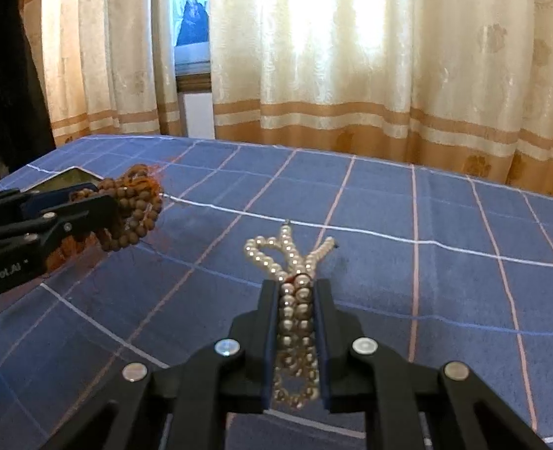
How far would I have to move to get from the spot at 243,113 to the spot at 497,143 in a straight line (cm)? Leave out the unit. 69.4
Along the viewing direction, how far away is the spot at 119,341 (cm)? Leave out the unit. 17.9
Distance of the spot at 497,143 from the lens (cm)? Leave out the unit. 56.2
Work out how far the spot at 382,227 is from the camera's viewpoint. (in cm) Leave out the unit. 28.7
